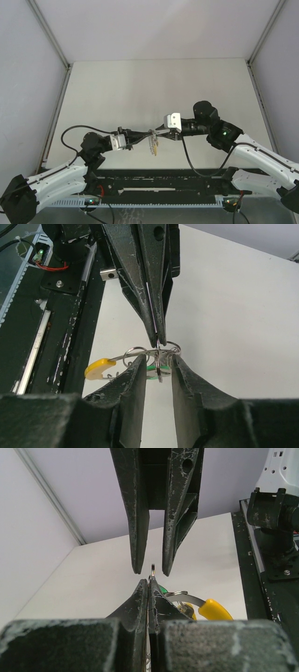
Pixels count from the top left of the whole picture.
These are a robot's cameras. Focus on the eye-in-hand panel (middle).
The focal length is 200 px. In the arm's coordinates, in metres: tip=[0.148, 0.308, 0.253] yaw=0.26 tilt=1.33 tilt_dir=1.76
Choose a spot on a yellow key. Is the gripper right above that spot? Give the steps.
Yellow key: at (99, 368)
Where the gripper would land: (156, 361)
Offset right in the image: about -0.043 m
Offset up in the image: about 0.007 m, ignoring height (the point only appears below the landing spot because of the viewpoint)
Image right, in the arm's axes = (cos(yaw), sin(yaw)) = (cos(0.26), sin(0.26)) = (0.966, 0.257)
Image up, in the arm's axes = (-sin(yaw), cos(yaw)) = (-0.257, 0.966)
Move = offset right * image right + offset up * image up = -0.043 * (0.966, 0.257) + 0.007 * (-0.257, 0.966) = (-0.043, -0.004) m
Target = tip + move = (0.148, 0.308) + (-0.043, -0.004) = (0.105, 0.304) m
Distance to move = sqrt((-0.043)^2 + (-0.004)^2) = 0.043 m
Lined up (within 0.02 m)? 0.043 >= 0.02, so no
